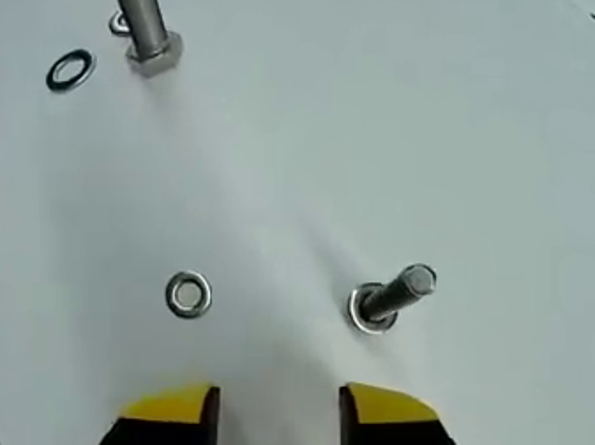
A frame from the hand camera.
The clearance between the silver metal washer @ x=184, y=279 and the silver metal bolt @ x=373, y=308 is 55 mm.
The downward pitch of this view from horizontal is 68°.
